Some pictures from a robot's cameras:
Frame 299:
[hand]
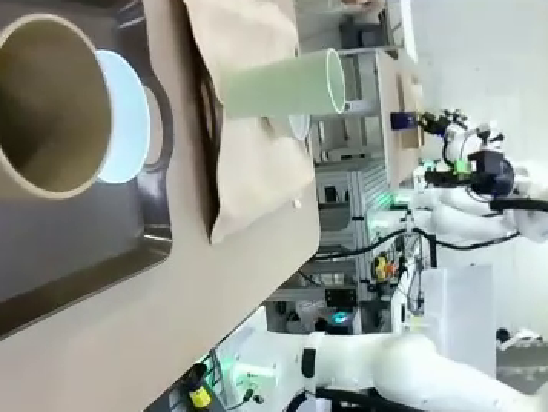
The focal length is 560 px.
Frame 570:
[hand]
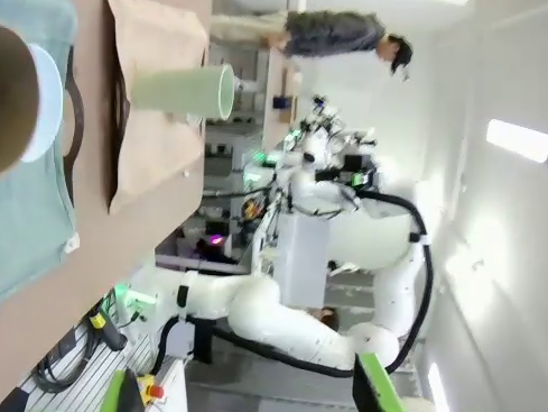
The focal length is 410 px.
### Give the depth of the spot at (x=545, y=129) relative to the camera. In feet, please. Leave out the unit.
7.2

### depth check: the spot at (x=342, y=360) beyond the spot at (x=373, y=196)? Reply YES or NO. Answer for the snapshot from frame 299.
NO

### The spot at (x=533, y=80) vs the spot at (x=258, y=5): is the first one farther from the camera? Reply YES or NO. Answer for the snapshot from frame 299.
YES

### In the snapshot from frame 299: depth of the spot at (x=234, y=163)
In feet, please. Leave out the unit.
2.6

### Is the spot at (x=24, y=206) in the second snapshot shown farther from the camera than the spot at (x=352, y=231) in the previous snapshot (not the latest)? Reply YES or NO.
NO

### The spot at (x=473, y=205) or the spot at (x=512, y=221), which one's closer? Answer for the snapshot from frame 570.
spot at (x=512, y=221)

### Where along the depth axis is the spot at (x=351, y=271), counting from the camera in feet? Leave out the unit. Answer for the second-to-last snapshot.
9.4

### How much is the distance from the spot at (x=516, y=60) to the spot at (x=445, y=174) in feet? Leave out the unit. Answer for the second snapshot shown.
5.7

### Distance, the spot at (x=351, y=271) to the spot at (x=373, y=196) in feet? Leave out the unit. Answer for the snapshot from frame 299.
1.5

